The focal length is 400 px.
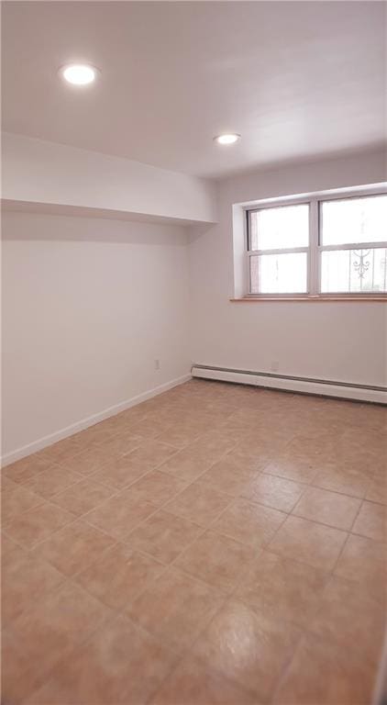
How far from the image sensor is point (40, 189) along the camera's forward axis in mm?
2777

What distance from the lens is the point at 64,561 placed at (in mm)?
2074

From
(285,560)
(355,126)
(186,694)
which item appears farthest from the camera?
(355,126)

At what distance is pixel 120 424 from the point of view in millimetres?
3850

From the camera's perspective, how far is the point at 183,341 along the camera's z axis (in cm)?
514

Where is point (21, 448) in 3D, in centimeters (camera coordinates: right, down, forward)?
(-137, 76, 322)

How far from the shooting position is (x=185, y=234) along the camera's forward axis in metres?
5.00

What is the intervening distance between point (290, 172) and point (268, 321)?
1.57 m

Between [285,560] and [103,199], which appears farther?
[103,199]

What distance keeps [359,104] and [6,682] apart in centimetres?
339

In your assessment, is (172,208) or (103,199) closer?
(103,199)

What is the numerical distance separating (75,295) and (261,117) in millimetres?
2044

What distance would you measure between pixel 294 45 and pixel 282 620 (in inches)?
97.2

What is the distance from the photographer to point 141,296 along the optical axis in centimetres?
438

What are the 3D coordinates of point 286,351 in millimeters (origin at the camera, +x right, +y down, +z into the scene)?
(1045, -15, 4543)

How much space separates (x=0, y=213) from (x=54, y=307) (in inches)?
32.0

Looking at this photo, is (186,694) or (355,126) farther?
(355,126)

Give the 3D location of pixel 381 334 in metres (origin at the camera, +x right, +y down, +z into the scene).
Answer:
(1.82, -0.17, 3.93)

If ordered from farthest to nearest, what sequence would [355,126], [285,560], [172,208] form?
[172,208] > [355,126] > [285,560]

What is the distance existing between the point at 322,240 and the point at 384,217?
63cm

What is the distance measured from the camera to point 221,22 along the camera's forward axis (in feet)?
5.19

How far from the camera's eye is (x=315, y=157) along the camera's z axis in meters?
3.77

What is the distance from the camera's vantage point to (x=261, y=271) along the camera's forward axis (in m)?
4.81
